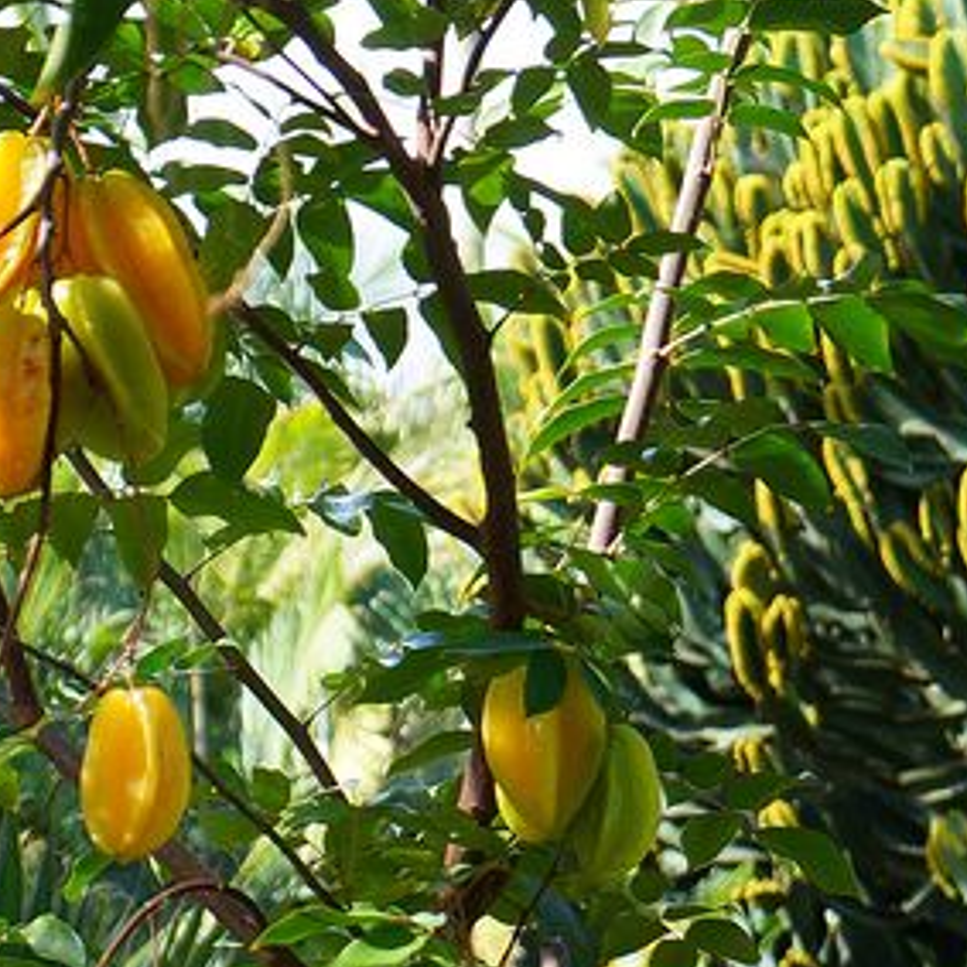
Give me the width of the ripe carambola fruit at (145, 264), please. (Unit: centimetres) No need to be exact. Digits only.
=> 6
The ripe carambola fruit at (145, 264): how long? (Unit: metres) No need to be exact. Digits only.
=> 0.10
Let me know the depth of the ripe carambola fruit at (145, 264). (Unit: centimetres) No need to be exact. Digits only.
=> 211
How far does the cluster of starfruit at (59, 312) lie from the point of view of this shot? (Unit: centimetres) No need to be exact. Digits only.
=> 207
